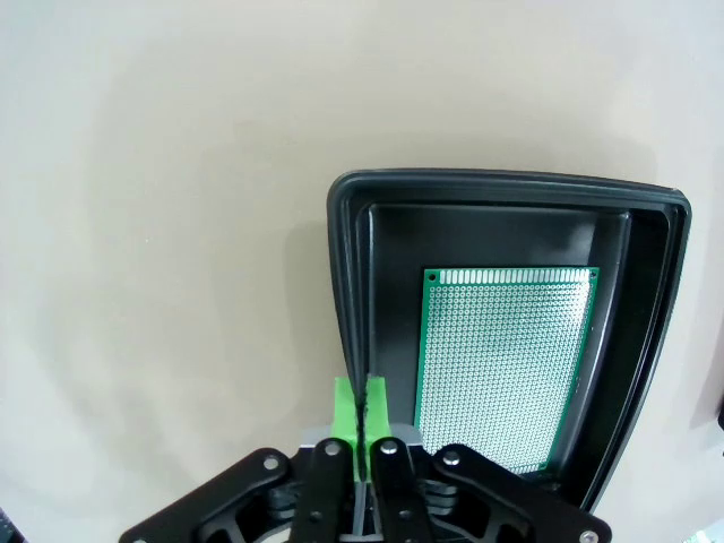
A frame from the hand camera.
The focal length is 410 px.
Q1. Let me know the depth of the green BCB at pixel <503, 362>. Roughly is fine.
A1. Roughly 159 mm.

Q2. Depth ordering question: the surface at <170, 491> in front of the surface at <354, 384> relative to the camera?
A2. No.

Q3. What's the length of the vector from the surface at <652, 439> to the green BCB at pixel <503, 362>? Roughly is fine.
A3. Roughly 156 mm.

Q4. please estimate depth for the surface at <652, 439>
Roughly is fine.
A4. Roughly 203 mm.

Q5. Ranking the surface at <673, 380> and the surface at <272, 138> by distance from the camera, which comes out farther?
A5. The surface at <673, 380>.

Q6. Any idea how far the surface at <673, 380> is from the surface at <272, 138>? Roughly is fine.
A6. Roughly 252 mm.

